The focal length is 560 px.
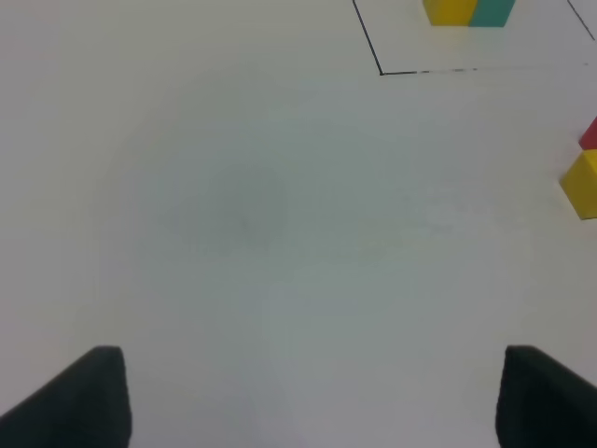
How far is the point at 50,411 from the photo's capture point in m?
0.091

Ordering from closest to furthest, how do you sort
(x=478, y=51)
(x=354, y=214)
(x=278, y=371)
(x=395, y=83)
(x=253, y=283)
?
(x=278, y=371) → (x=253, y=283) → (x=354, y=214) → (x=395, y=83) → (x=478, y=51)

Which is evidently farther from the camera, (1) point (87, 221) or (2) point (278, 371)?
(1) point (87, 221)

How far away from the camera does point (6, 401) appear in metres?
0.322

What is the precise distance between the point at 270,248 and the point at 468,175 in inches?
6.90

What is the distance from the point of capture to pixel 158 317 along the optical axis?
1.184 feet

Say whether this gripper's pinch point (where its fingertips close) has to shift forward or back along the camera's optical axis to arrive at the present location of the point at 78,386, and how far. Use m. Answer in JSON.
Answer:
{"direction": "back", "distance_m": 0.024}

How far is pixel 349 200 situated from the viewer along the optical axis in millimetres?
429

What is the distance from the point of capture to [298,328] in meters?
0.367

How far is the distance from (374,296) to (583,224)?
0.594 feet

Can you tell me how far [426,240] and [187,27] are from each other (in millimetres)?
292

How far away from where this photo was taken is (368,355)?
36.2 cm

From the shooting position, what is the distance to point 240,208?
1.358 ft

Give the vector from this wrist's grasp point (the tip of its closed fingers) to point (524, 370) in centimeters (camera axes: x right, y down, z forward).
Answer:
(3.9, -0.3, -1.4)

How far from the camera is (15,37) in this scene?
487mm

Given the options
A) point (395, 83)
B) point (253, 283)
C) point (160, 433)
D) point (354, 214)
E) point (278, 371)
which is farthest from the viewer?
point (395, 83)

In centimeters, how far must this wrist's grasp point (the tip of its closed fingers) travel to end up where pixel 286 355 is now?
23.8

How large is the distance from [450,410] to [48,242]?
0.282 m

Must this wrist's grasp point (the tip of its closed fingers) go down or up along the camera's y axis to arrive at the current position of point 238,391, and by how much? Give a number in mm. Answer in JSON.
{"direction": "down", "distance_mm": 68}

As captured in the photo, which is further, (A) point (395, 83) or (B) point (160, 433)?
(A) point (395, 83)

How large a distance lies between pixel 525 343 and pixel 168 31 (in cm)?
39.2

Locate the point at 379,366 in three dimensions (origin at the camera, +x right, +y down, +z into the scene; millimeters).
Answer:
(48, 88, 359)

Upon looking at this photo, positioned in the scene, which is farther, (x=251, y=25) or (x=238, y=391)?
(x=251, y=25)

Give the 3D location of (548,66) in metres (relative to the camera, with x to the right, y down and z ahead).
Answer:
(0.230, -0.152, 0.538)

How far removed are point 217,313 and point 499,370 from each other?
185 mm

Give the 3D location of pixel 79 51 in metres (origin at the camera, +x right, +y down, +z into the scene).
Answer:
(-0.191, -0.150, 0.486)

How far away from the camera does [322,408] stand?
0.341m
